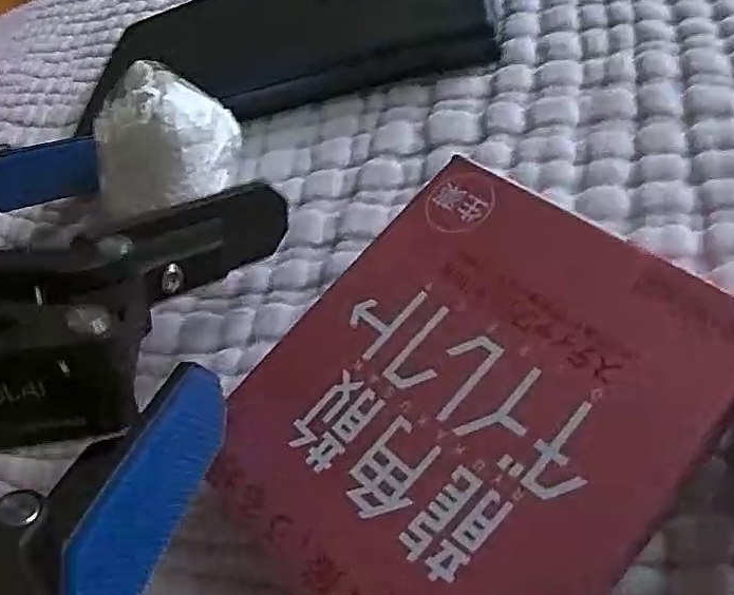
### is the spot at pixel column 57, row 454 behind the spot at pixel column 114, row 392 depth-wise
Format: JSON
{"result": true}

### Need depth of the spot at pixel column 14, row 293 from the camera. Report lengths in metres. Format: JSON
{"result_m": 0.110}

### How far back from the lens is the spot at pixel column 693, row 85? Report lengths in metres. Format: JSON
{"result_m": 0.153}

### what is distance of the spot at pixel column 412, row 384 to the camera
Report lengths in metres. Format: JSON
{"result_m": 0.119}

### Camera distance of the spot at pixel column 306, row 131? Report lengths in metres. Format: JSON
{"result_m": 0.196}

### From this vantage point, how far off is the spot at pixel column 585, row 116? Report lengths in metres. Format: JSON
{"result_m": 0.161}

